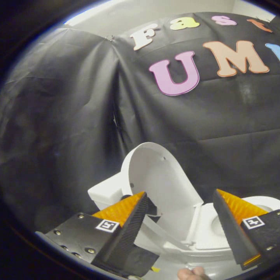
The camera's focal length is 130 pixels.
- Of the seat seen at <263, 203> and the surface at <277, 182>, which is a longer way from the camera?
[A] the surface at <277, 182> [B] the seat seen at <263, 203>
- [A]
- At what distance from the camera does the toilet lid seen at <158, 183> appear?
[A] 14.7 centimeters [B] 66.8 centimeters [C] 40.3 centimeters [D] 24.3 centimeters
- [C]
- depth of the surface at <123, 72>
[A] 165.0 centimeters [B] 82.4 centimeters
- [B]
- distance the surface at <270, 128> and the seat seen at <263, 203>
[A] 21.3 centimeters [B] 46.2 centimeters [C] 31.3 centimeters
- [B]
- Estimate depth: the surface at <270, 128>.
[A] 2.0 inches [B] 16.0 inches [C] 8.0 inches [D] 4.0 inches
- [B]
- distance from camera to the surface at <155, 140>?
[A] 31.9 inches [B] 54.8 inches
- [A]
